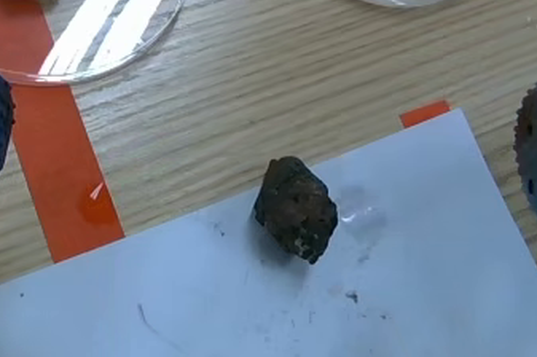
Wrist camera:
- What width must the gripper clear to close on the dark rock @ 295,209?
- 2.4 cm.
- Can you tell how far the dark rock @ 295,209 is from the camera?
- 16.6 cm.
